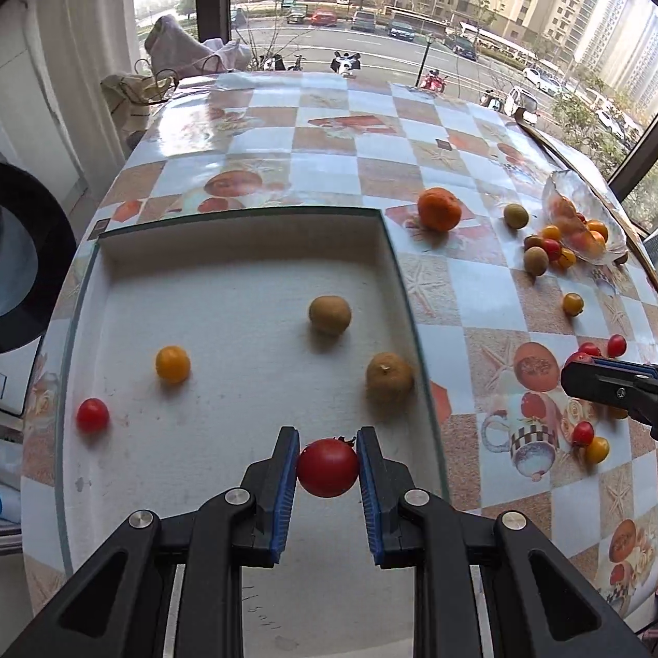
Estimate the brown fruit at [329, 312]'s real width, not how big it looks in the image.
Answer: approx. 25 mm
